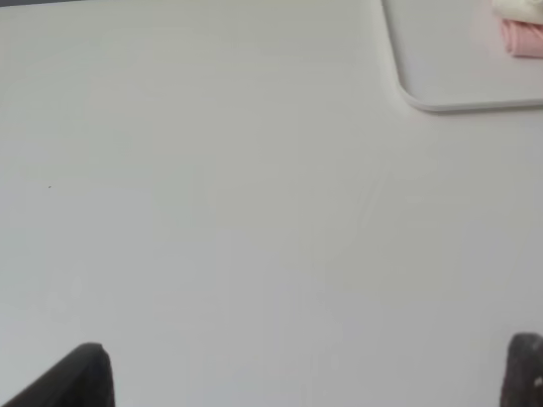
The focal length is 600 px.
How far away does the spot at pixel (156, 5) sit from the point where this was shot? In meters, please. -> 0.642 m
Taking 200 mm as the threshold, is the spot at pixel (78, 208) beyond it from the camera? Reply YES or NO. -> YES
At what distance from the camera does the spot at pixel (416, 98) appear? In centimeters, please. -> 53.9 cm
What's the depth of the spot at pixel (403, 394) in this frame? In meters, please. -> 0.376 m
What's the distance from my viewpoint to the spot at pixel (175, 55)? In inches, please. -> 23.3 in
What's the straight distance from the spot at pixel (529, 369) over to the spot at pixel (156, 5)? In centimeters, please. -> 61.7 cm
